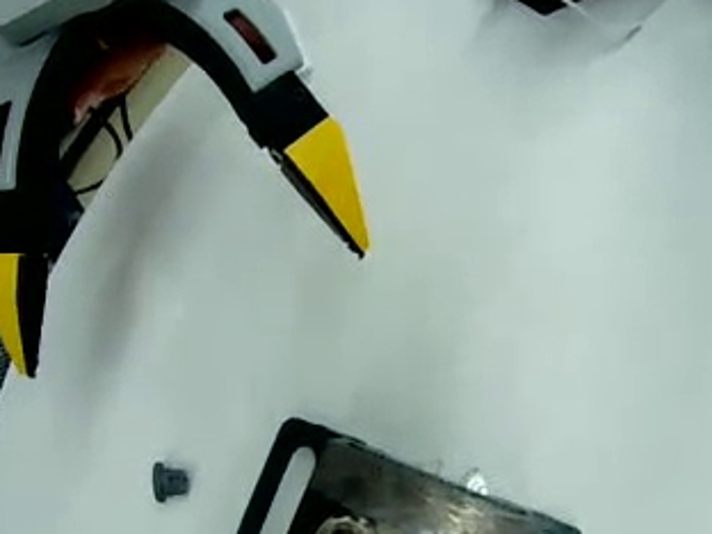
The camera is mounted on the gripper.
Input: Give me the depth of the spot at pixel (x=101, y=90). (in cm)
Output: 17 cm
Input: Depth reading at the spot at pixel (x=441, y=165), in cm?
Output: 25 cm
Input: Of the spot at pixel (x=261, y=165) and the spot at pixel (x=601, y=338), which sits deeper in the scene?
Output: the spot at pixel (x=261, y=165)
Input: What's the z-distance of the spot at pixel (x=423, y=286) from the camera, in cm?
Output: 22 cm
Input: What distance separates the spot at pixel (x=233, y=441) from the camera, in cm?
Output: 20 cm
Input: Determine whether the spot at pixel (x=386, y=361) is positioned at a distance of less than 40 cm from the camera. (yes/no)
Output: yes
